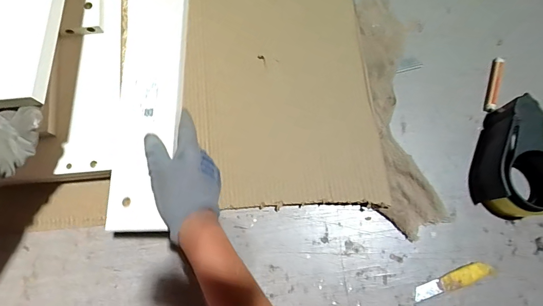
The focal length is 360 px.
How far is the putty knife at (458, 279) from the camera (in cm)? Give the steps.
Edge pixels: (414, 298), (490, 265)
Physical size across the view ≈ 11.3 cm
Apparent size = √((490 − 414)² + (298 − 265)²) = 83 px
Distance from the camera = focal length × physical size / apparent size = 360 × 11.3 / 83 = 49.0 cm
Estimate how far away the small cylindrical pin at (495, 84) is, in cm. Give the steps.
Edge pixels: (499, 57), (489, 112)
Physical size across the view ≈ 8.7 cm
Apparent size = √((499 − 489)² + (112 − 57)²) = 56 px
Distance from the camera = focal length × physical size / apparent size = 360 × 8.7 / 56 = 55.9 cm
